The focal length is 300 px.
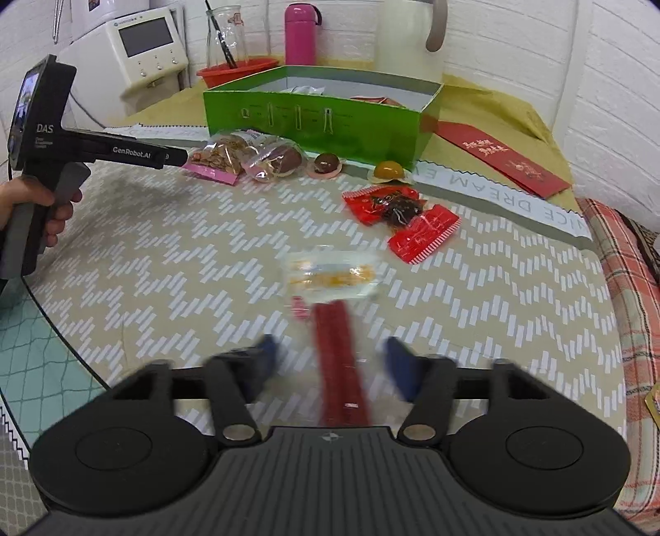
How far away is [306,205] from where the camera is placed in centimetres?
26.1

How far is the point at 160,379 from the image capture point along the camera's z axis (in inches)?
2.84

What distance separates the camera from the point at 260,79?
0.423 m

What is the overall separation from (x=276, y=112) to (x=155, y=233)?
188 millimetres

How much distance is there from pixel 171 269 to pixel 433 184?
0.252m

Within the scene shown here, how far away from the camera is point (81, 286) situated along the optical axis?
0.192 meters

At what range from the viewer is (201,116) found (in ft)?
1.508

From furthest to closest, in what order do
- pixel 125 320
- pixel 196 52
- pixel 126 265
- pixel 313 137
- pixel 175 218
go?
1. pixel 196 52
2. pixel 313 137
3. pixel 175 218
4. pixel 126 265
5. pixel 125 320

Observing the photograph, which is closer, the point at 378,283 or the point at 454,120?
the point at 378,283

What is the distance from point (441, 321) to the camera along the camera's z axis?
0.179 meters

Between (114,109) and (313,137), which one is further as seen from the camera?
(114,109)

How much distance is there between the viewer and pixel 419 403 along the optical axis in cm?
6.7

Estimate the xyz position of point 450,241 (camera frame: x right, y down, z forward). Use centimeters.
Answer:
(9.3, -2.0, 22.9)

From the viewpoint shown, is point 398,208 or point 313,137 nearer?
point 398,208

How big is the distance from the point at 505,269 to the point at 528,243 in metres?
0.051

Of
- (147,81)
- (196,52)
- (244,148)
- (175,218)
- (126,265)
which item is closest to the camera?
(126,265)

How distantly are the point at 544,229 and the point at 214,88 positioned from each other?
1.421ft

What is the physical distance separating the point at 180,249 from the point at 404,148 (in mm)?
227

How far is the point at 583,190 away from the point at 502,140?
1.050 feet

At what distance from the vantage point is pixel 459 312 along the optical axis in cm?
18.3

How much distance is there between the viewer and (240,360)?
0.300 ft

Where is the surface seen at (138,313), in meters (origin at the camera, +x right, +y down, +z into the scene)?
(-0.132, 0.031, 0.178)

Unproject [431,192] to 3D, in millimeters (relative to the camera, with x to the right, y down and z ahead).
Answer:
(96, -72, 281)
